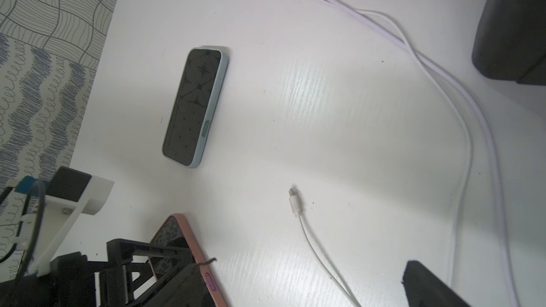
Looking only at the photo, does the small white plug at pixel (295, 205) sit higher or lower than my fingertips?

Higher.

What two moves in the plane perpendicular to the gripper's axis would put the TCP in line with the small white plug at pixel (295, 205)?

Left: 0.8 centimetres / down: 4.9 centimetres.

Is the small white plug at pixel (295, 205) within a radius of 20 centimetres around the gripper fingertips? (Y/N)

Y.

